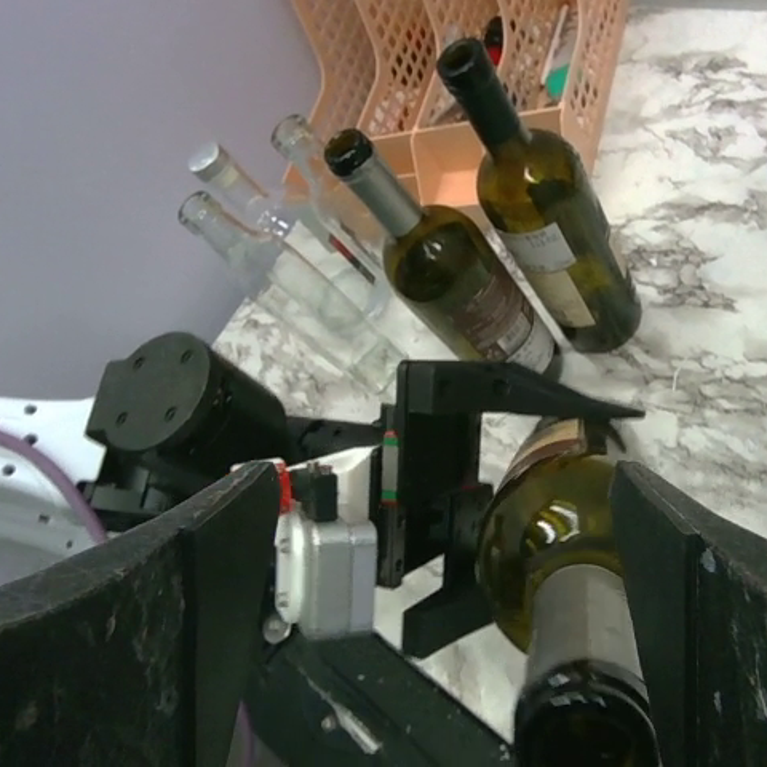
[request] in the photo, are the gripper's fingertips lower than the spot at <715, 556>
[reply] No.
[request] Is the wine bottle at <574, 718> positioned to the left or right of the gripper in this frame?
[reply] Right.
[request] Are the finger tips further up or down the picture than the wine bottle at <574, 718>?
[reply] Up.
